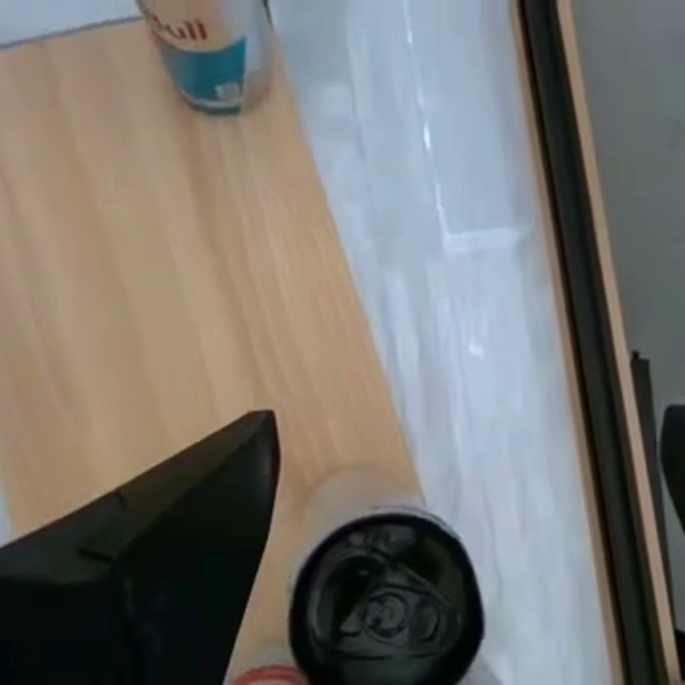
To bring the can at (212, 31) into the middle of the view after focusing on the dark lid at (385, 602), should I tell the operator to pan left or right?
=> Left
Pulling a string tight with the can at (212, 31) as the anchor and the dark lid at (385, 602) as the far end, which way does it stretch in the image, left or right?
=> Right
